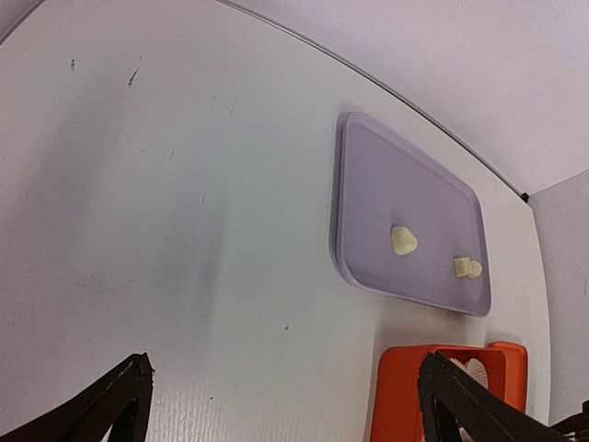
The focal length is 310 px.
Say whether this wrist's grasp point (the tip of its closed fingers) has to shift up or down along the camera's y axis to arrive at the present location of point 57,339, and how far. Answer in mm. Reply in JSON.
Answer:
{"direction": "down", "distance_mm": 29}

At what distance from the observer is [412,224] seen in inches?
14.43

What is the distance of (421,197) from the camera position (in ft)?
1.300

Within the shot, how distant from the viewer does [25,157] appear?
0.589 feet

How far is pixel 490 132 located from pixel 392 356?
1.779 feet

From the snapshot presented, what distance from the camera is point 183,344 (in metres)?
0.200

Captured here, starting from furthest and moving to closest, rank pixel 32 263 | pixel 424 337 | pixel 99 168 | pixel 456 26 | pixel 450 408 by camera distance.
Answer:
pixel 456 26
pixel 424 337
pixel 99 168
pixel 32 263
pixel 450 408

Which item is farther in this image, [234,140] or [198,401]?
[234,140]

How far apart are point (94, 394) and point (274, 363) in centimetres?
18.3

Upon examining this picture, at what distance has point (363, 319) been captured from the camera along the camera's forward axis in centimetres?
28.3

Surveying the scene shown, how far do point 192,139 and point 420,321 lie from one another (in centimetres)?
30.7

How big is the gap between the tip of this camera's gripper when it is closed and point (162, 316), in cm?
13.8

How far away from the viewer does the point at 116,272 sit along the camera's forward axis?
0.635 feet

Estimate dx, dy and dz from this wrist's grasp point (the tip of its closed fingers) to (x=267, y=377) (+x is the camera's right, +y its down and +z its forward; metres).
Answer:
(-0.014, 0.072, 0.127)

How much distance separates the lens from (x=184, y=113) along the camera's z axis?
26.3cm

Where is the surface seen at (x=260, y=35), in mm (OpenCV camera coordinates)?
(-31, -229, 355)

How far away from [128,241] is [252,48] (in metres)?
0.266

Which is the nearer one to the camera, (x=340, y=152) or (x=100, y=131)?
(x=100, y=131)

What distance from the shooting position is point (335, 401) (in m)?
0.240

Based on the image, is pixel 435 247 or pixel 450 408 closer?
pixel 450 408

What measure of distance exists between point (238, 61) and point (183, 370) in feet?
1.011

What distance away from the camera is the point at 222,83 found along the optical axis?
11.70 inches

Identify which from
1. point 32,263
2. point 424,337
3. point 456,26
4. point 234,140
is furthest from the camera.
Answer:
point 456,26

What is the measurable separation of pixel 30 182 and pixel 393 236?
0.349 meters

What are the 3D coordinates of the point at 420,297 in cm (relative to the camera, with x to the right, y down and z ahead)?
(15.6, 9.5, 33.2)

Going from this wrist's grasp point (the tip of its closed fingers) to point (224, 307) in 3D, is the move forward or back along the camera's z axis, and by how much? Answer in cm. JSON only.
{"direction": "forward", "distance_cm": 13.1}

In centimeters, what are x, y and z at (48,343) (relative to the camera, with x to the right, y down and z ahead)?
(-15.5, 8.4, 15.3)
